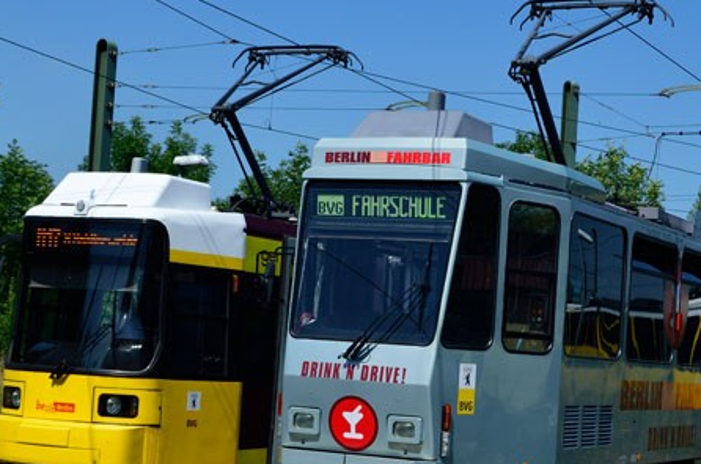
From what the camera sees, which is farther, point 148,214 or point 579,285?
point 148,214

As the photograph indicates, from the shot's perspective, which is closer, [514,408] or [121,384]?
[514,408]

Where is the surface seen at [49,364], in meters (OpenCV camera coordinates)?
(-2.93, 1.28, 14.58)

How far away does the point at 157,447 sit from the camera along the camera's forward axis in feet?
47.1

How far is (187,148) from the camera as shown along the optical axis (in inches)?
1658

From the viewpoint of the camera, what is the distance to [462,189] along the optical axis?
10.9 m

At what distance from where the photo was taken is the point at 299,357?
11.1m

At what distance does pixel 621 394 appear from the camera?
41.9 ft

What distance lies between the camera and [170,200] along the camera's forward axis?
585 inches

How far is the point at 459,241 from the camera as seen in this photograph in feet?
35.6

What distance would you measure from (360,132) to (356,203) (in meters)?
1.19

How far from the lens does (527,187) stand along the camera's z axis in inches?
449

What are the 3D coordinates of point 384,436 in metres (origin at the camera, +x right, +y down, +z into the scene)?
(0.24, 1.47, 10.74)

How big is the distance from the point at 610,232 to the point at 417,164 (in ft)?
7.68

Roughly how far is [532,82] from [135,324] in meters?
5.00

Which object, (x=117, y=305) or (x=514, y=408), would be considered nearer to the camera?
(x=514, y=408)

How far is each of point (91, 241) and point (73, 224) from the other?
0.30 m

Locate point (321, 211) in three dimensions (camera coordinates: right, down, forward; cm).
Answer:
(-22, -16, 1136)

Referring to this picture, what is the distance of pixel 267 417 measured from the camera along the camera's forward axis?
15.8m

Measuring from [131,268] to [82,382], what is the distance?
1191 mm

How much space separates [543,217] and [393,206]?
4.07 ft
